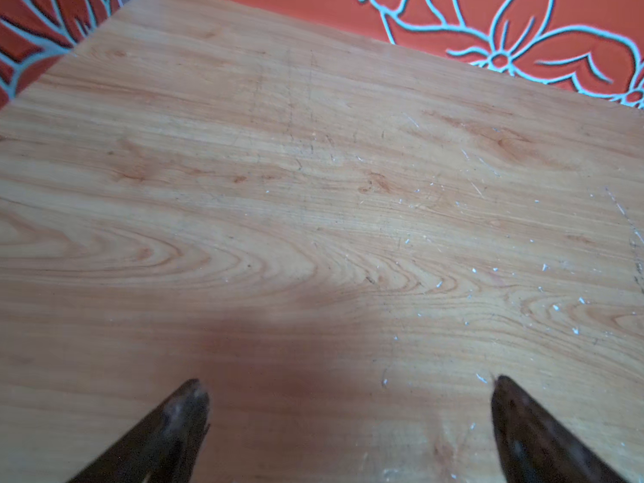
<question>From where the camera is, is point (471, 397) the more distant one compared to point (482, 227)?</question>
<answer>no</answer>
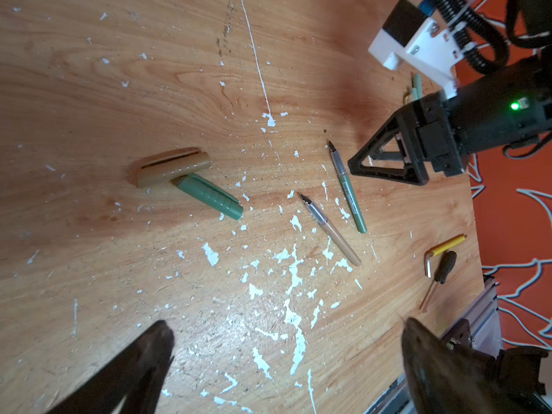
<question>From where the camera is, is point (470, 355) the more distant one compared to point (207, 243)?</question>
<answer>yes</answer>
